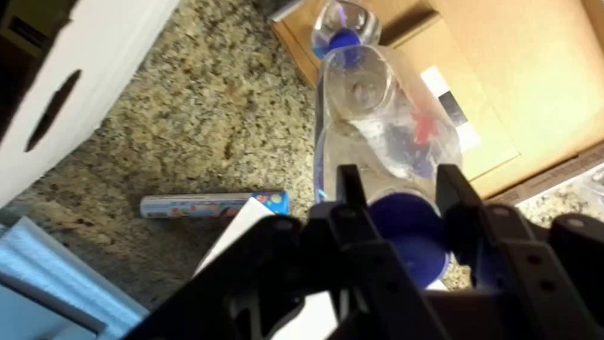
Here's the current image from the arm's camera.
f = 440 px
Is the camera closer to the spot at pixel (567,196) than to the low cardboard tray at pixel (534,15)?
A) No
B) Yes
A) No
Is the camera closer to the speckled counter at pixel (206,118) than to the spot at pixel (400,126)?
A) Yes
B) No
B) No
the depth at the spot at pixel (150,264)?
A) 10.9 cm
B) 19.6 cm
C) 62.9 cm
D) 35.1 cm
C) 62.9 cm
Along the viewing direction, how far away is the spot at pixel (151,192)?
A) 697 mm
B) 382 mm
A) 697 mm
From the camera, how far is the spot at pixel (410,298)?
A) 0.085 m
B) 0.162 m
A) 0.085 m
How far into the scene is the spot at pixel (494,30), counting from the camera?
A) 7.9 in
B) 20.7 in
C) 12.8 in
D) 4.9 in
B) 20.7 in
